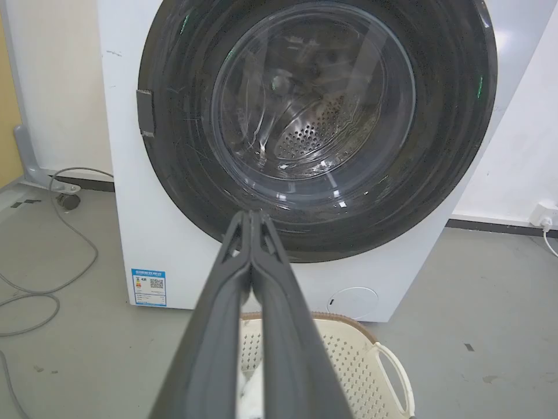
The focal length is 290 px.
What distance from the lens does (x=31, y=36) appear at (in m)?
0.769

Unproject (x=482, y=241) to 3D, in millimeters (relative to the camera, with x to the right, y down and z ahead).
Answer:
(822, 131, 1195)

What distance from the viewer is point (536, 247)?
1.232 m

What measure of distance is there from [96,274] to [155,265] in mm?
283

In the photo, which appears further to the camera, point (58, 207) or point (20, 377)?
point (58, 207)

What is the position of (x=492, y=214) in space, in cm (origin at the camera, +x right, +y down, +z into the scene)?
(90.3, 2.1, 124.6)

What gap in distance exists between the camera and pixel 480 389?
65.0 cm

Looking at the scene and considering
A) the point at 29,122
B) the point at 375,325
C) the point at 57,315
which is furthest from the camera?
the point at 29,122

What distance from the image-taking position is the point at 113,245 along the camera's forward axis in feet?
2.674

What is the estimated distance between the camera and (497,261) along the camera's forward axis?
3.586ft

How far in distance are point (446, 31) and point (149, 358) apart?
745 mm

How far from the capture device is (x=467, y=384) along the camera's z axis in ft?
2.148

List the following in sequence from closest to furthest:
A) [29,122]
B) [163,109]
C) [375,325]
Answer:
[163,109] → [375,325] → [29,122]

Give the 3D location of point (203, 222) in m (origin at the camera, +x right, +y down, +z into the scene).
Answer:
(-0.131, 0.023, 0.483)

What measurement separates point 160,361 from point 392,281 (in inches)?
20.35

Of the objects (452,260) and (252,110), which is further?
(452,260)

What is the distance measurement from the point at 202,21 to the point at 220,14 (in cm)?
2.4

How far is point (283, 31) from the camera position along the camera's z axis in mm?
389

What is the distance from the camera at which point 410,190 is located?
48.3cm

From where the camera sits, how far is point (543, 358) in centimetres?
75.1

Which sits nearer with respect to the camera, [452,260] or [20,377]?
[20,377]

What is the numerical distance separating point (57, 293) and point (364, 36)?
0.839 m

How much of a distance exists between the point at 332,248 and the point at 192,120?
32.3cm
